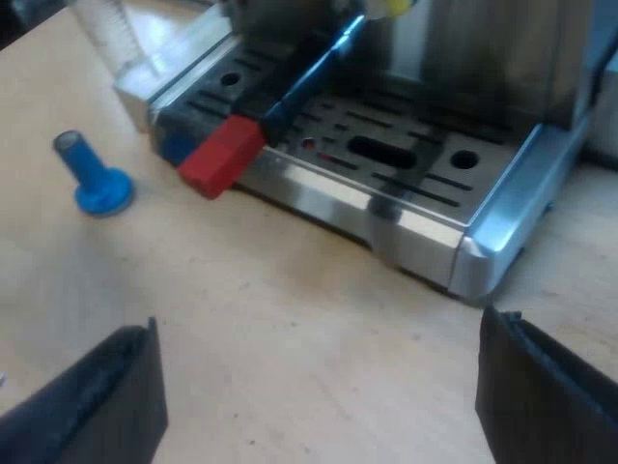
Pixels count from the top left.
Question: Give the depth of pixel (304,90) relative to the camera.
Answer: About 32.8 cm

Question: How far from pixel (121,179) is pixel (524,389)?
Answer: About 47.4 cm

Question: From the camera, how far is pixel (586,260)?
Answer: About 40.2 cm

